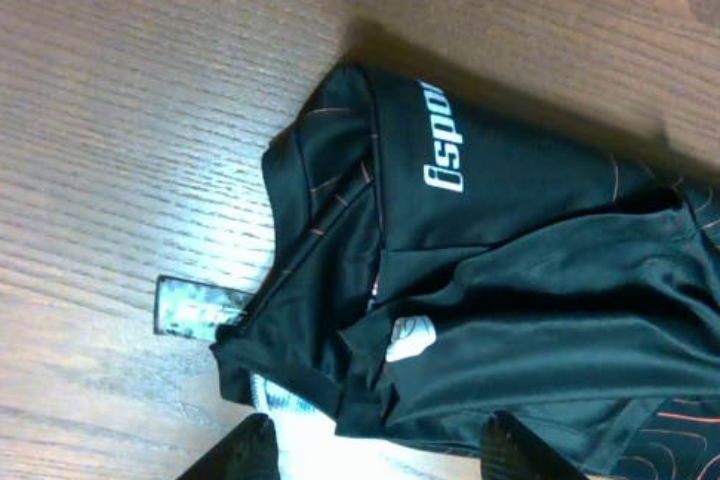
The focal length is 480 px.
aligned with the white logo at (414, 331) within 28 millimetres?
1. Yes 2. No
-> 2
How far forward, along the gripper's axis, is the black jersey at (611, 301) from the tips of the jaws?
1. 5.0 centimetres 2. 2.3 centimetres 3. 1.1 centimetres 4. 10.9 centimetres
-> 4
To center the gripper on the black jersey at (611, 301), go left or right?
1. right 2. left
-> 1
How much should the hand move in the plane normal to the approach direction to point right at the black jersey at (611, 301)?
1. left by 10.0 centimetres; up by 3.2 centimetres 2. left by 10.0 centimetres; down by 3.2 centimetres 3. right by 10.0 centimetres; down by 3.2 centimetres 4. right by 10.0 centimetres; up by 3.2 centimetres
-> 3
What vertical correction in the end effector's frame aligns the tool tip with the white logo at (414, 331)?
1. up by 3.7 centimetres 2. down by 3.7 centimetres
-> 2
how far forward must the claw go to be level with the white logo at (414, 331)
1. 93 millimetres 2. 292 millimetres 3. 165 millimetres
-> 1
